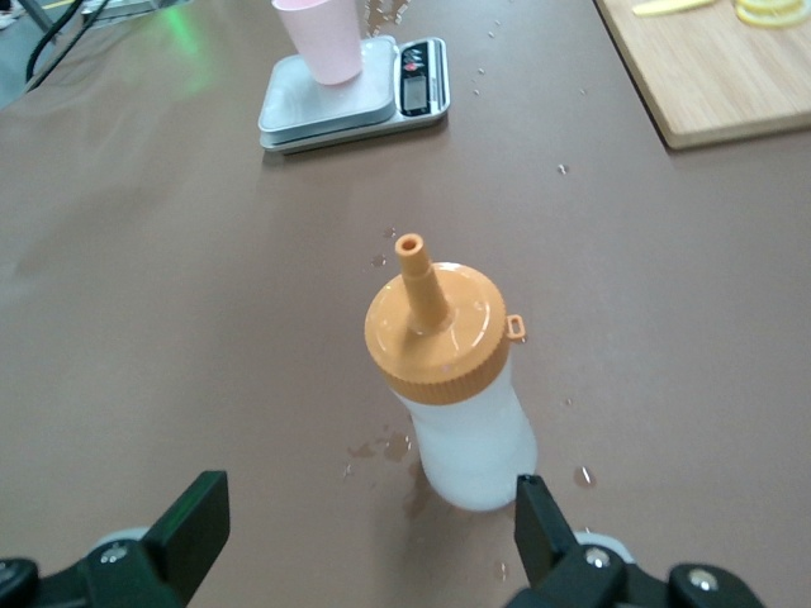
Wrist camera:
In a NumPy image array indexed as img[row, col] with row 0 at the top, is the row index of the pink cup larger than that of the bottle seen at column 440, row 329? -> No
If fog creeps into the image from the top edge, which of the bottle seen at column 440, row 329 or the pink cup is swallowed first? -> The pink cup
